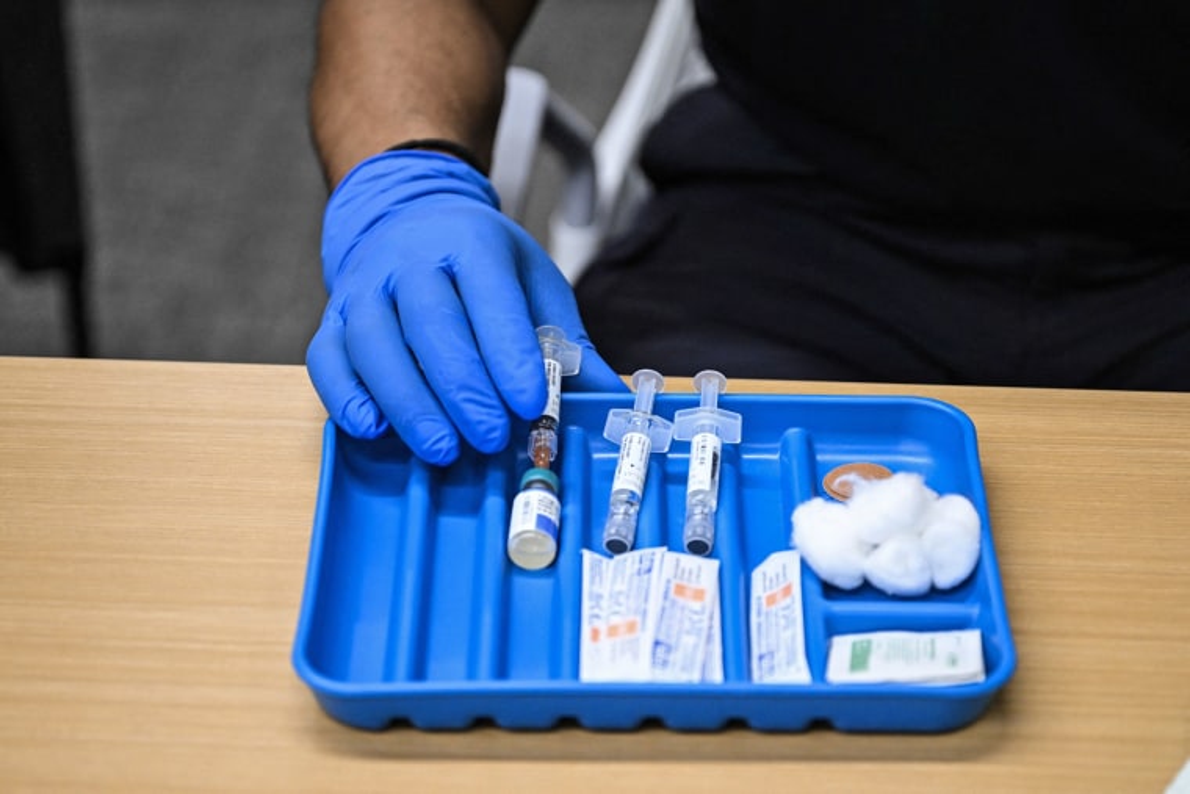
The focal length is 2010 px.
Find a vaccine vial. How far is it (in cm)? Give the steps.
Position in the image: (534, 520)
Opposite edges: (528, 569), (542, 469)
Size in the image = √((542 - 528)² + (569 - 469)²) = 101 px
Real size ≈ 3.8 cm
Depth = focal length × real size / size in the image = 2010 × 3.8 / 101 = 75.6 cm
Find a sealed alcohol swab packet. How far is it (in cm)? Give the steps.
Position in the image: (907, 658)
Opposite edges: (827, 660), (982, 656)
Size in the image = √((982 - 827)² + (660 - 656)²) = 155 px
Real size ≈ 5.4 cm
Depth = focal length × real size / size in the image = 2010 × 5.4 / 155 = 70.0 cm
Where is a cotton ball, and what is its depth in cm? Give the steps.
Position in the image: (830, 542)
Opposite edges: (805, 501), (855, 586)
Size in the image = √((855 - 805)² + (586 - 501)²) = 99 px
Real size ≈ 3.6 cm
Depth = focal length × real size / size in the image = 2010 × 3.6 / 99 = 73.1 cm
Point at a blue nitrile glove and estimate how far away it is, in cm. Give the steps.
Position in the image: (437, 310)
Opposite edges: (378, 157), (490, 451)
Size in the image = √((490 - 378)² + (451 - 157)²) = 315 px
Real size ≈ 13.0 cm
Depth = focal length × real size / size in the image = 2010 × 13.0 / 315 = 83.0 cm
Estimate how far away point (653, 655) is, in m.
0.701
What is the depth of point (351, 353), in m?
0.815
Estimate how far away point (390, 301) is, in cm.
84.0
